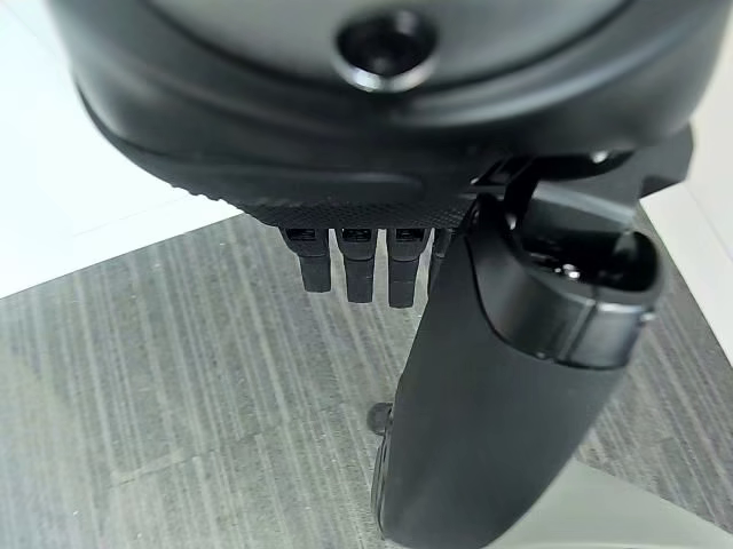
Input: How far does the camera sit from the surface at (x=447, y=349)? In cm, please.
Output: about 7.2 cm
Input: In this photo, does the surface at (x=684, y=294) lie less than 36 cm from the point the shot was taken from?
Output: no
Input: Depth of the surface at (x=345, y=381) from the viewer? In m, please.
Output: about 0.549 m
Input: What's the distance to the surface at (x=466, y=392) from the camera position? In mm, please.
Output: about 72 mm
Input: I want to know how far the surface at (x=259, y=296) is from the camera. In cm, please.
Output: about 57.2 cm
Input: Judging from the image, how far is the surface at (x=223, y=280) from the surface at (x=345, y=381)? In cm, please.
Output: about 26.1 cm
